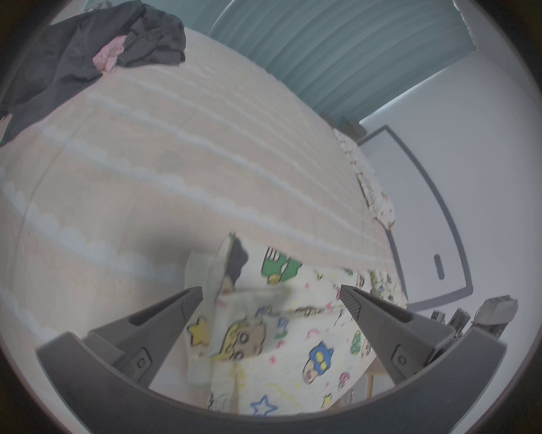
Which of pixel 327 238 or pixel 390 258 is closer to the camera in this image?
pixel 327 238

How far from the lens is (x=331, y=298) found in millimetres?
170

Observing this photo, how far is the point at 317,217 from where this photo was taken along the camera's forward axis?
0.260 meters

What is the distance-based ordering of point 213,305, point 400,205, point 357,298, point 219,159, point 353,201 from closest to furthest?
point 357,298 < point 213,305 < point 219,159 < point 353,201 < point 400,205

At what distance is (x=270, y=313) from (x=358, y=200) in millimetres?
590

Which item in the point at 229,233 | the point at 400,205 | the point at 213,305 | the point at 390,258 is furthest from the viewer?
the point at 400,205

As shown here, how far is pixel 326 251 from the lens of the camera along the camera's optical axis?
23.7 centimetres

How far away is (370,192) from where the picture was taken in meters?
0.663

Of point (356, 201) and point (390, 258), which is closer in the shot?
point (356, 201)

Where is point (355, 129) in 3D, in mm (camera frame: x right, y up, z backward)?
(882, 901, -1229)

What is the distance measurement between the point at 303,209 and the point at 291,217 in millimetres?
41

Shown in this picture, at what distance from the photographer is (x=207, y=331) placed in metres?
0.081

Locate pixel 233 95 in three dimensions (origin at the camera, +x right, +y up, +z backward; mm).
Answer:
(-82, 277, -268)

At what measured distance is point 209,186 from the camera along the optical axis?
145 mm

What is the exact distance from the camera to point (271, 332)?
3.70 inches

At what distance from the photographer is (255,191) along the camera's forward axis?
185mm

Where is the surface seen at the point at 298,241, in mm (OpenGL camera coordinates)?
(40, -34, -199)

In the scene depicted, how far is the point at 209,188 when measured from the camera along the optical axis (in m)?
0.144

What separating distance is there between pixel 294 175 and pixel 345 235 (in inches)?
7.27

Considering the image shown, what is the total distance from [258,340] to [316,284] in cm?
10.5

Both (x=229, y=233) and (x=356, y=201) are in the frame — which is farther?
(x=356, y=201)

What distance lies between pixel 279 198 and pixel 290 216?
0.100ft

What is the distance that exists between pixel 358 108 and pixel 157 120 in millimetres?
1856
